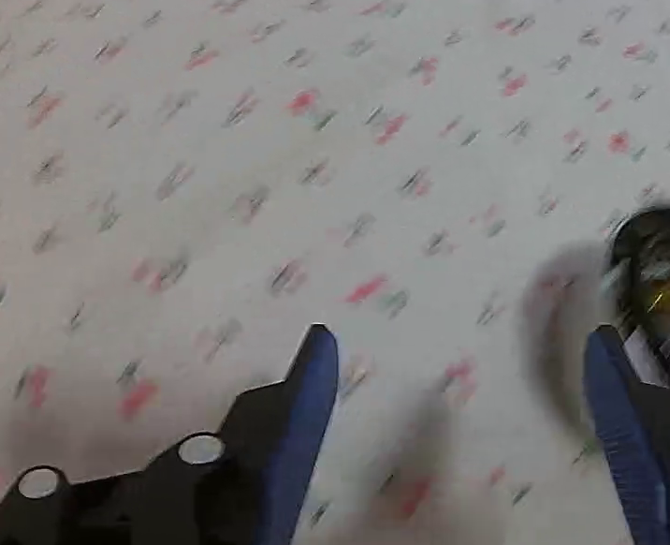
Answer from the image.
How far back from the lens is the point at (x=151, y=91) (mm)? 237mm.
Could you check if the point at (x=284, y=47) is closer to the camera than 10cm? No.
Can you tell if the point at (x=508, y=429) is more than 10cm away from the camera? Yes.
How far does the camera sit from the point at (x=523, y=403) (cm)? 18.9cm.
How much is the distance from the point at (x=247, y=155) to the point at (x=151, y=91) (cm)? 5.7cm.
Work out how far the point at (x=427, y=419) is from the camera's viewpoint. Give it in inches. 7.3in.
